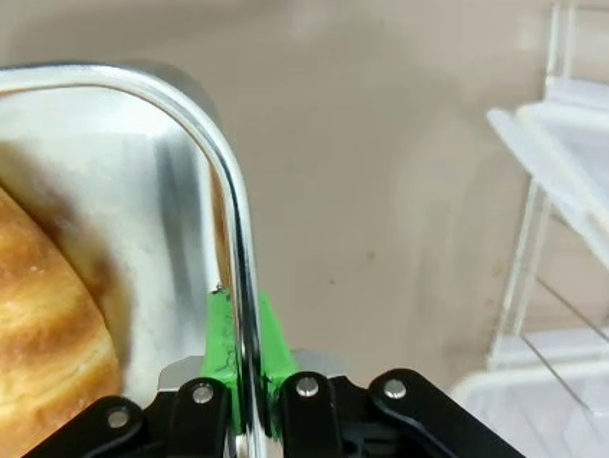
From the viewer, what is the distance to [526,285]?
12.03 inches

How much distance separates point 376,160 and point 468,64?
0.07 m

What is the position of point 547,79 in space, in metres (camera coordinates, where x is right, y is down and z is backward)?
(0.136, -0.081, -0.262)

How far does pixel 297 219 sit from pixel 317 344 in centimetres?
8.1

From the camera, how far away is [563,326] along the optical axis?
320 millimetres

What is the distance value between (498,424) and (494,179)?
184 mm

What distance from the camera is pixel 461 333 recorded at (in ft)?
1.03

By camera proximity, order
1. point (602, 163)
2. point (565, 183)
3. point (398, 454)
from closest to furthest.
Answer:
point (398, 454)
point (565, 183)
point (602, 163)

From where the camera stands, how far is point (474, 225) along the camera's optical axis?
28.9 centimetres

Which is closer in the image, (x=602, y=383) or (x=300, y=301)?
(x=300, y=301)

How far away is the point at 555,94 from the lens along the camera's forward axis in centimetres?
26.4

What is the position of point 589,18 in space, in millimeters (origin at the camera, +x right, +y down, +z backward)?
(163, -116, -250)

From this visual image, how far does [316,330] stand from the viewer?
1.004ft

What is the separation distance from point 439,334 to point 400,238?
72 millimetres

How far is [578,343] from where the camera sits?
32.5cm

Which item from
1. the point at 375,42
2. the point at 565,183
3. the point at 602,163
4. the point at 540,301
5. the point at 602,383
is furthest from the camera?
the point at 602,383

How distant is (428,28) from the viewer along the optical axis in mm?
249

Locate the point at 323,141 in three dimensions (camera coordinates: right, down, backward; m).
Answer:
(0.010, -0.044, -0.267)

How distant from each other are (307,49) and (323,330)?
159mm

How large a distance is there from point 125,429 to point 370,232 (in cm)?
20.9

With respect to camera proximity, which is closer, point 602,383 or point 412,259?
point 412,259

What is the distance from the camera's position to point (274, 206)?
277mm

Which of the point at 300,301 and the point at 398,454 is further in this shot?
the point at 300,301
